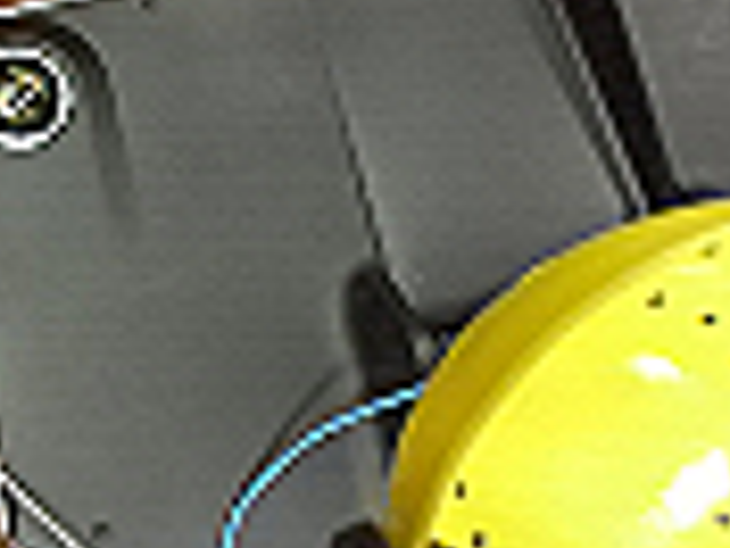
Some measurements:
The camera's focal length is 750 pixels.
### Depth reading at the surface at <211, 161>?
approx. 41.4 cm

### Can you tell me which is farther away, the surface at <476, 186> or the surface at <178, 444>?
the surface at <476, 186>

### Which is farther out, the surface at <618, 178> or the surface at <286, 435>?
the surface at <618, 178>

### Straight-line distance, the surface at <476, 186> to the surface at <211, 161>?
approx. 16.5 cm

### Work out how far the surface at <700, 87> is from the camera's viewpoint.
approx. 51.6 cm

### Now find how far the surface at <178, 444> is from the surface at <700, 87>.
approx. 39.6 cm

